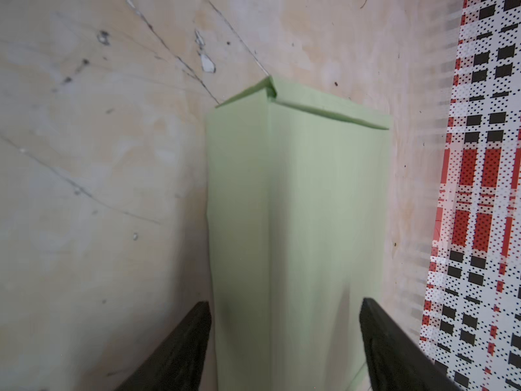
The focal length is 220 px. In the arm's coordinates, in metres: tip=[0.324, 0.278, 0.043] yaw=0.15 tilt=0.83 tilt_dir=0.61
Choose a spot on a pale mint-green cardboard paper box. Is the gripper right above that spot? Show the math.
Pale mint-green cardboard paper box: pixel (299, 145)
Going straight down, the gripper lands at: (280, 315)
Offset right in the picture ≈ 0.000 m
Offset up in the picture ≈ 0.068 m
Picture right, in the arm's axes = (cos(yaw), sin(yaw)) = (cos(0.15), sin(0.15)) = (0.989, 0.149)
Picture up, in the arm's axes = (-sin(yaw), cos(yaw)) = (-0.149, 0.989)
Move = offset right * picture right + offset up * picture up = 0.000 * (0.989, 0.149) + 0.068 * (-0.149, 0.989) = (-0.010, 0.067) m
Target = tip + move = (0.324, 0.278) + (-0.010, 0.067) = (0.314, 0.345) m
Length of the move = sqrt((-0.010)^2 + 0.067^2) = 0.068 m
Lined up (within 0.02 m)? 0.068 >= 0.02, so no
